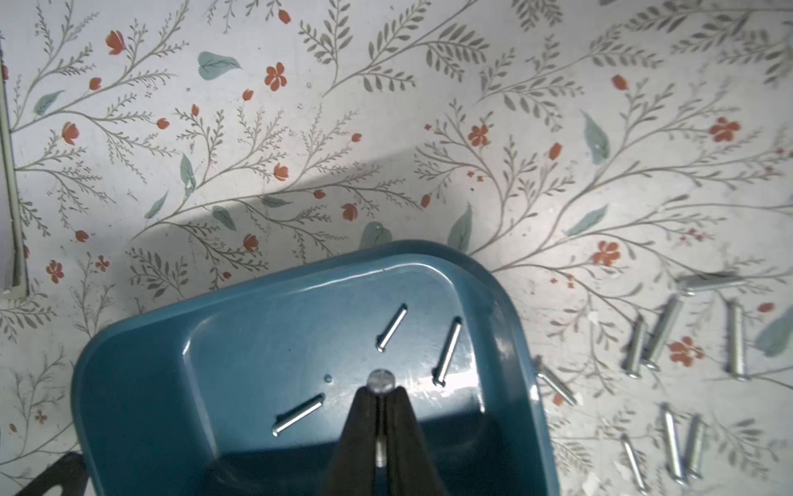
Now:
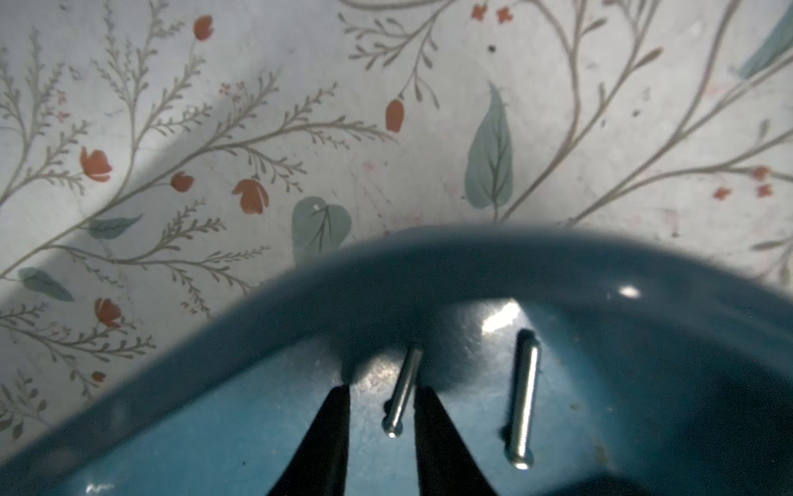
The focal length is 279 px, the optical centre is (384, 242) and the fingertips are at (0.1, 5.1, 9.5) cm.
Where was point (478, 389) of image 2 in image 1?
[427, 342]
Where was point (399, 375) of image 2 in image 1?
[389, 321]
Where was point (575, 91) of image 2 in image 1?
[501, 217]
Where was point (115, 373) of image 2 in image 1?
[238, 276]
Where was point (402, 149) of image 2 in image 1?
[424, 215]
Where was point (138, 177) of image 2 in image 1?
[299, 185]
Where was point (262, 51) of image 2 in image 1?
[378, 155]
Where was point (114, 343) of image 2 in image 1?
[245, 259]
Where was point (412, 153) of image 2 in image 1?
[428, 218]
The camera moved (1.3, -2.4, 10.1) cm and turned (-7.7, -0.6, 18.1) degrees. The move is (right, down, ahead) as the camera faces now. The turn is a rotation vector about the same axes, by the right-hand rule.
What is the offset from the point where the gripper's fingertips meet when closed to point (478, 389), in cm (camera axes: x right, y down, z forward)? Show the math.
In image 1: (427, 342)
Lens distortion: small
Without the rotation = (427, 342) rotated by (7.7, 0.6, -18.1) degrees = (451, 284)
Parallax in y = 284 − 389 = -105 px
Pixels from centre = 284 − 242 = 42 px
Depth = (focal length × move down − pixels from centre × move ahead) / parallax = (279 × (-2.4) − 42 × 10.1) / (-105) = (-669.6 − 424.2) / (-105) = -1093.8 / (-105) = 10.4 cm
Right of the camera ≈ 3.5 cm
Down from the camera ≈ 5.1 cm
From the fingertips = (right, down, depth) − fingertips = (3.5, 5.1, 10.4) − (0.1, 5.1, 9.5) = (3.4, 0.0, 0.9) cm
Between the fingers? maybe
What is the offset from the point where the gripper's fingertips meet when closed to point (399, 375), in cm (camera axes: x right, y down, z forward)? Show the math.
In image 1: (389, 321)
Lens distortion: small
Without the rotation = (389, 321) rotated by (7.7, 0.6, -18.1) degrees = (410, 277)
Parallax in y = 277 − 375 = -98 px
Pixels from centre = 277 − 242 = 35 px
Depth = (focal length × move down − pixels from centre × move ahead) / parallax = (279 × (-2.4) − 35 × 10.1) / (-98) = (-669.6 − 353.5) / (-98) = -1023.1 / (-98) = 10.4 cm
Right of the camera ≈ 0.5 cm
Down from the camera ≈ 4.6 cm
From the fingertips = (right, down, depth) − fingertips = (0.5, 4.6, 10.4) − (0.1, 5.1, 9.5) = (0.4, -0.5, 0.9) cm
Between the fingers? maybe
